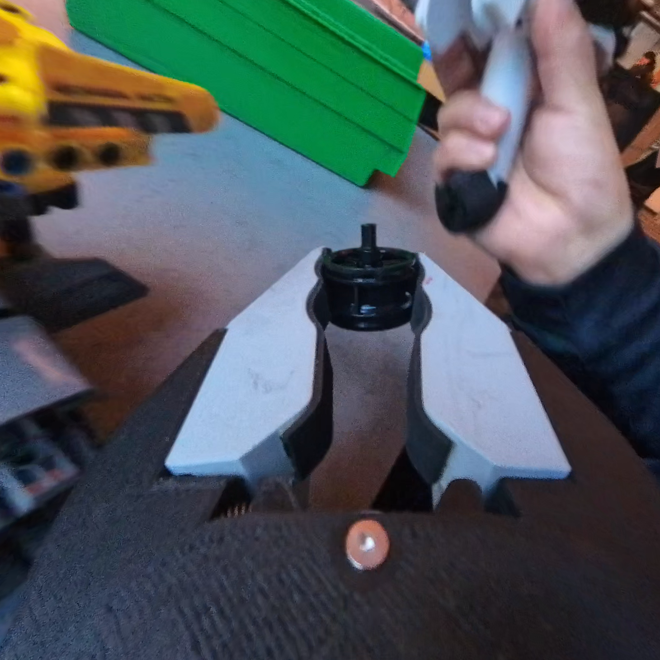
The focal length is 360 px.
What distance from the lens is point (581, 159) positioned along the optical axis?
15.3 cm

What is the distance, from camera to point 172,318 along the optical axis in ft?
0.582

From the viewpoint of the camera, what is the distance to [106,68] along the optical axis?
0.270 feet

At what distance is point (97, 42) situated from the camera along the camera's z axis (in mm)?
293

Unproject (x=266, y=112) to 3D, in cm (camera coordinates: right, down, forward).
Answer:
(-5.3, -18.6, 29.9)

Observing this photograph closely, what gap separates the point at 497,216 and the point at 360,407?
4.91 inches

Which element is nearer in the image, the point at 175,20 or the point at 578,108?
the point at 578,108

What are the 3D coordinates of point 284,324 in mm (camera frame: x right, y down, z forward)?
(-11, -2, 97)

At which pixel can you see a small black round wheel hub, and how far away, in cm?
(369,291), 11.2 cm

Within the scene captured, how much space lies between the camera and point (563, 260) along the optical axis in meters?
0.181

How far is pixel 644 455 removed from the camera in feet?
0.807

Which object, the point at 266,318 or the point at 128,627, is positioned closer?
the point at 128,627

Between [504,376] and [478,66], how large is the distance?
0.579 ft

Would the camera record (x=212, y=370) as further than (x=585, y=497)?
Yes

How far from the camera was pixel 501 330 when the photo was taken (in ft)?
0.292

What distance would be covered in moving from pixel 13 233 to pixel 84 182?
4.73 inches

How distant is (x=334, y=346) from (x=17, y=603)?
5.49 inches

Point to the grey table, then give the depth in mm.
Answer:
(237, 214), 241 mm

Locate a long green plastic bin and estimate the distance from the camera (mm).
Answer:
(237, 44), 264 mm

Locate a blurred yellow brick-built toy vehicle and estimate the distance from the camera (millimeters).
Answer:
(30,91), 71 millimeters

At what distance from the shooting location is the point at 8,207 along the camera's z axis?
0.094 m
